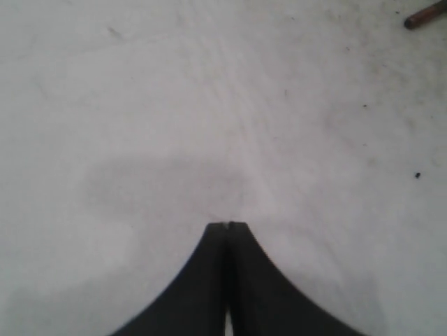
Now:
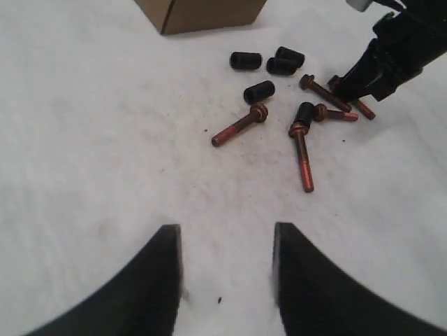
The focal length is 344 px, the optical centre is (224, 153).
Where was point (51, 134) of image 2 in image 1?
[240, 11]
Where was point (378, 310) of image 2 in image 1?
on the gripper
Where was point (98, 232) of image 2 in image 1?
[285, 96]
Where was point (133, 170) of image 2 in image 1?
[317, 46]
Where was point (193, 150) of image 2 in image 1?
[382, 30]
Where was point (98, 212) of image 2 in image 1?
[284, 80]
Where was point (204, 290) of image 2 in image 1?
[399, 166]
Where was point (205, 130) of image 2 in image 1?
[397, 12]
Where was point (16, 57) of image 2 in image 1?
out of view
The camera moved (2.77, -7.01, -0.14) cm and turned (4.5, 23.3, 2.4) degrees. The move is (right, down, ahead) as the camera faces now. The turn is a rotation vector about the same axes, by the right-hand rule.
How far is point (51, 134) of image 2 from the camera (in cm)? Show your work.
Match in image 1: (240, 11)
Lens distortion: small
With the camera's turn undone = (240, 11) rotated by (-4.5, -23.3, -2.4) degrees = (90, 36)
Disparity in y = 36 - 134 = -98 px
Pixels from centre = 36 - 153 = -117 px
Depth = (focal length * move down - pixels from centre * move ahead) / disparity = (344 * (-7.01) - (-117) * (-0.14)) / (-98) = (-2411.44 - 16.38) / (-98) = -2427.82 / (-98) = 24.8 cm
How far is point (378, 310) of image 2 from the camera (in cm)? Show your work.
Match in image 1: it moves with the camera, so can't triangulate
Depth by eye ~ 6.8 cm
